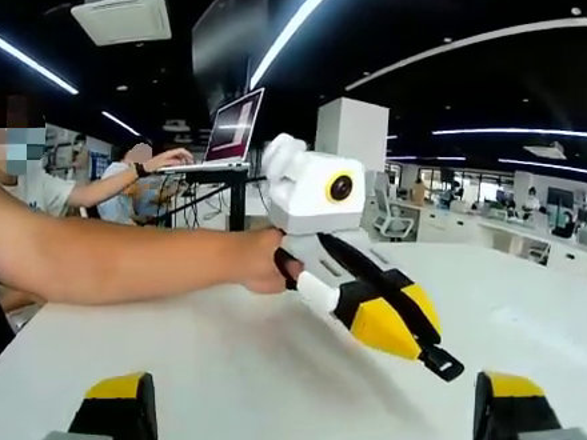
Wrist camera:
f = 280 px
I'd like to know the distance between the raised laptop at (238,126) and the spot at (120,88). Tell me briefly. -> My estimate is 4562 millimetres.
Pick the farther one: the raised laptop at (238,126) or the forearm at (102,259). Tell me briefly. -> the raised laptop
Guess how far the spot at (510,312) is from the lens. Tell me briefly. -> Depth: 304 millimetres.
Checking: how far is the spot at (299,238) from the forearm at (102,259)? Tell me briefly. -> Approximately 218 millimetres.
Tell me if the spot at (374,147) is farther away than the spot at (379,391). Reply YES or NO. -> YES
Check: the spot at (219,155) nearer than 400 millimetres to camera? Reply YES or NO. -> NO
